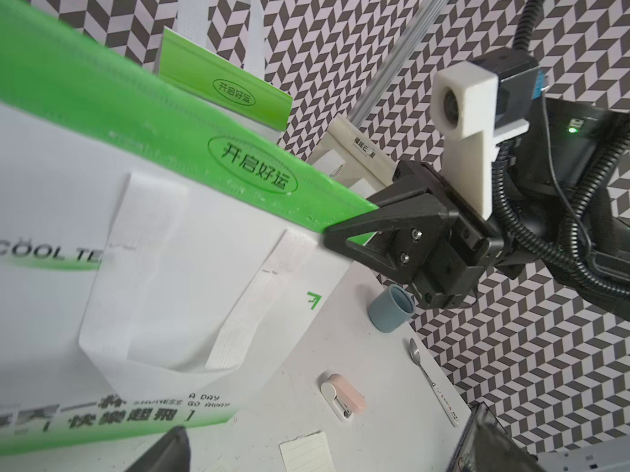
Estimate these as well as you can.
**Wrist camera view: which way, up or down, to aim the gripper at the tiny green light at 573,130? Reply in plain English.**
Pointing the TCP at the tiny green light at 573,130 means moving it in the image up.

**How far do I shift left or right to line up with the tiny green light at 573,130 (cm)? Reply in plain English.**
Lining my fingers up with the tiny green light at 573,130 takes a sideways move of 18.0 cm to the right.

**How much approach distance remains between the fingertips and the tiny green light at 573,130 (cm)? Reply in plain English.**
The approach-axis offset between the TCP and the tiny green light at 573,130 is 17.1 cm.

